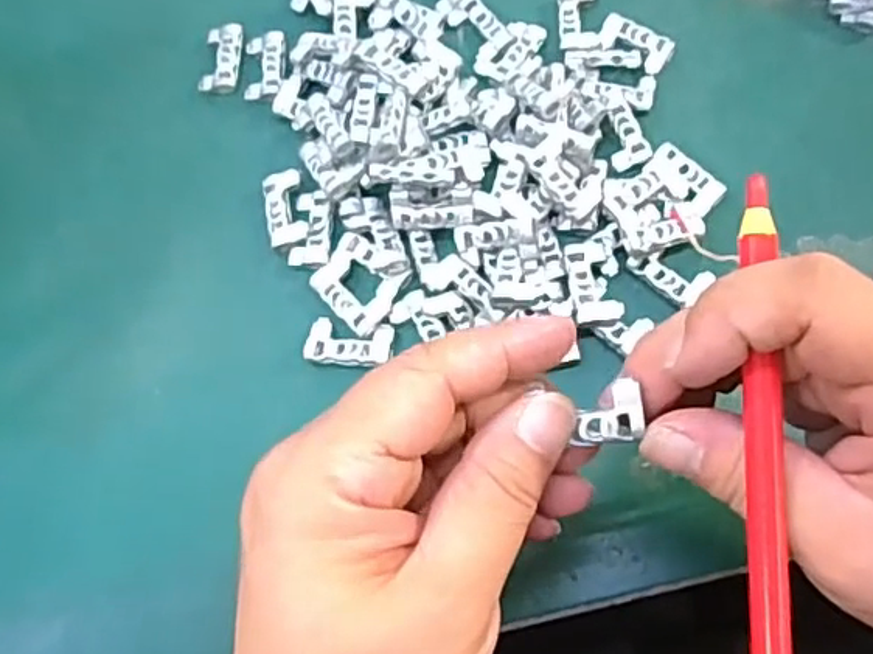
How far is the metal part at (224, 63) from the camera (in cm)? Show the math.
Endpoints: (229, 23), (216, 94)
Actual span: about 3.0 cm
Span in pixels = sqrt((229 - 216)^2 + (94 - 23)^2) = 72 px
Focal length: about 860 px
Depth = focal length * actual span / span in pixels = 860 * 3.0 / 72 = 35.8 cm
